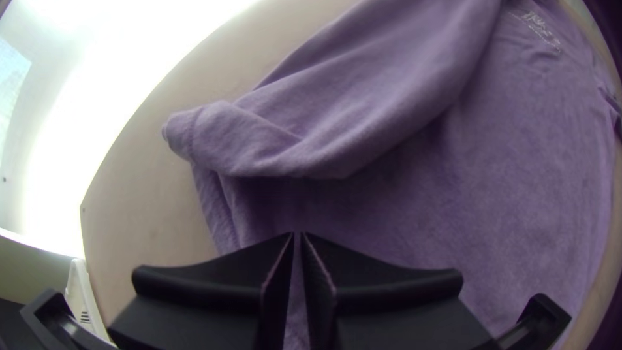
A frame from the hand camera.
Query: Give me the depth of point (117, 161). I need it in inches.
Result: Around 8.2 in.
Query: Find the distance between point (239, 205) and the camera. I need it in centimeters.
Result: Approximately 12.7 cm.
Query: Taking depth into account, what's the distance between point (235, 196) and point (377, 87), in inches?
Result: About 4.2 in.
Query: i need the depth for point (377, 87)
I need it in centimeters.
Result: Roughly 12.5 cm.
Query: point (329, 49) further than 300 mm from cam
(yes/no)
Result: no
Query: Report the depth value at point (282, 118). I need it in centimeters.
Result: 13.4 cm.
